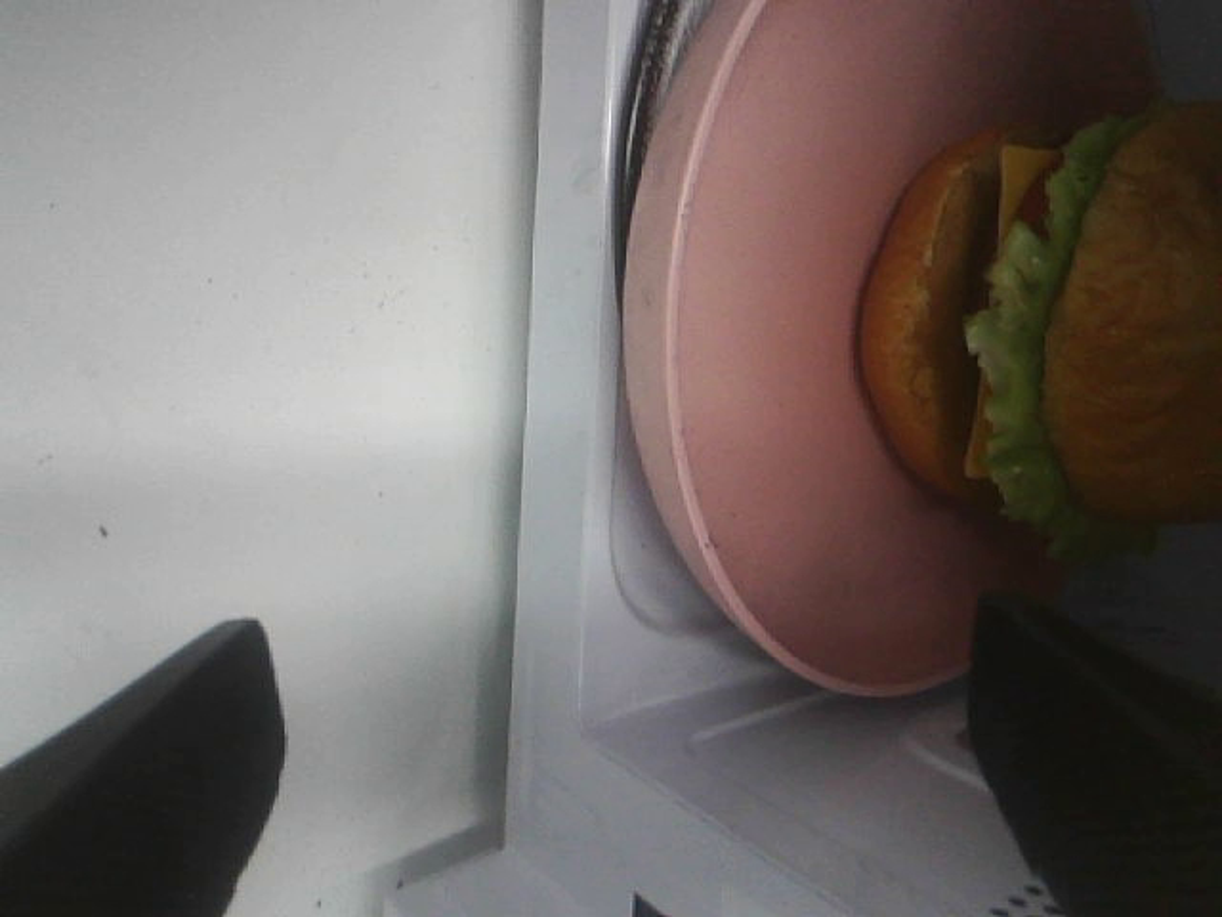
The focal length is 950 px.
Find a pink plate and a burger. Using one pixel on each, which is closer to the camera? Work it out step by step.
Pink plate: at (808, 106), depth ≈ 23.5 cm
Burger: at (1041, 304), depth ≈ 21.2 cm
Comparison: 21.2 < 23.5
Closer to the camera: burger
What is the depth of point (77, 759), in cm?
8.5
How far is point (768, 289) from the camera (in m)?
0.237
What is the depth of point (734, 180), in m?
0.224
